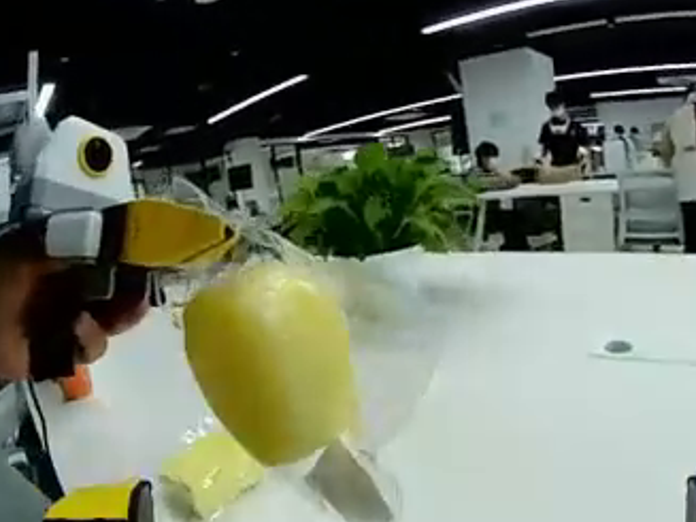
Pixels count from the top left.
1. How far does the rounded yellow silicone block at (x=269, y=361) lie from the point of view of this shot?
6.2 in
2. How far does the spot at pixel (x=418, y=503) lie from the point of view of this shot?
13.3 in
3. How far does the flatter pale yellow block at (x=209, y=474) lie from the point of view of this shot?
14.7 in
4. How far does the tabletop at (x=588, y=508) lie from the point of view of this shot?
10.8 in
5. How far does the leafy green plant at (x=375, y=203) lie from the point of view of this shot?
29.7 in
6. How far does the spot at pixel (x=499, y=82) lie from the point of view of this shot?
202.9 in
